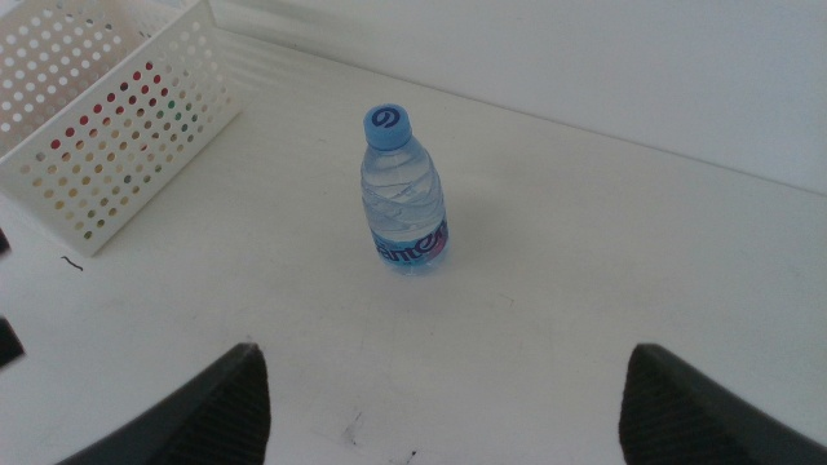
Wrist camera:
> Width across the bottle, please. Use millimeters.
61 mm
